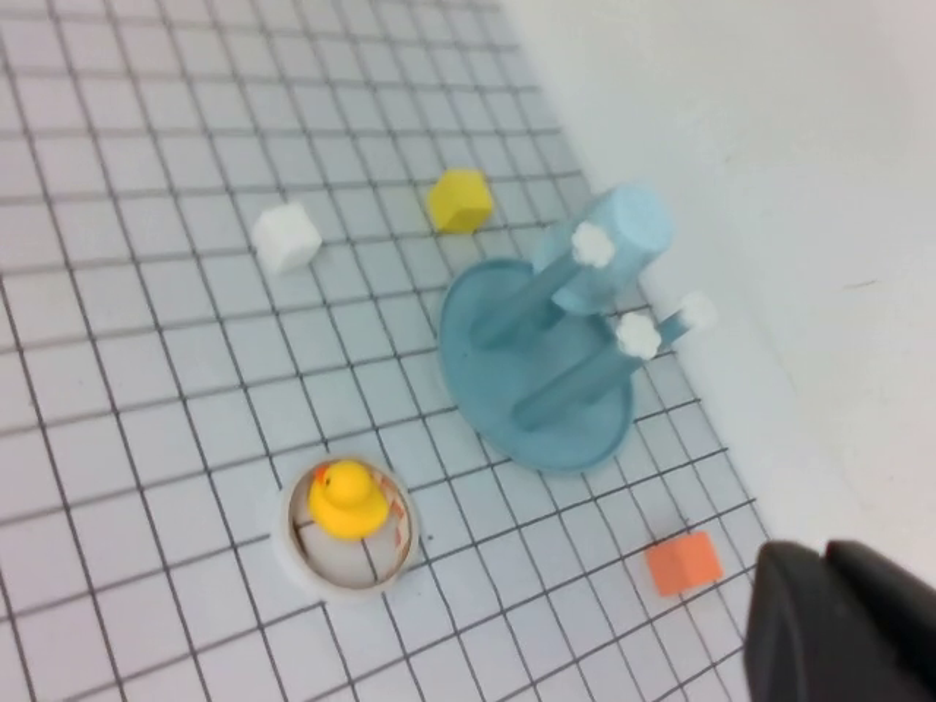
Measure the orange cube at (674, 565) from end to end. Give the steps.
Physical size ≈ 5.0 cm
Opposite edges: (651, 574), (715, 552)
Size in the image = sqrt((715 - 651)^2 + (574 - 552)^2) = 68 px
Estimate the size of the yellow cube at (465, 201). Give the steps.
Physical size ≈ 5.3 cm
Opposite edges: (427, 201), (492, 201)
Size in the image = 492 - 427 = 65 px
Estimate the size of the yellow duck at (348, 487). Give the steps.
Physical size ≈ 4.9 cm
Opposite edges: (348, 459), (348, 538)
Size in the image = 538 - 459 = 79 px
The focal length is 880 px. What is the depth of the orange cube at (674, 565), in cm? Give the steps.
Depth = focal length * physical size / size in the image = 880 * 5.0 / 68 = 64.7 cm
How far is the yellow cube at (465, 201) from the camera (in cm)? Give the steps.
Depth = focal length * physical size / size in the image = 880 * 5.3 / 65 = 71.8 cm
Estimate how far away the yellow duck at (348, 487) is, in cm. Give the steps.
Depth = focal length * physical size / size in the image = 880 * 4.9 / 79 = 54.6 cm
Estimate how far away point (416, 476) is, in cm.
60.6
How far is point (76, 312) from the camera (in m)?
0.534
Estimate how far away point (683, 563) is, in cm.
66.0
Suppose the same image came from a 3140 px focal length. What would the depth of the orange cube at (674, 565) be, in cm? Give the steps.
Depth = focal length * physical size / size in the image = 3140 * 5.0 / 68 = 230.9 cm
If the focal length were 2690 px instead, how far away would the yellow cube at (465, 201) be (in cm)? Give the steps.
Depth = focal length * physical size / size in the image = 2690 * 5.3 / 65 = 219.3 cm
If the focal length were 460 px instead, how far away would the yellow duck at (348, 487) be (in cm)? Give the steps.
Depth = focal length * physical size / size in the image = 460 * 4.9 / 79 = 28.5 cm
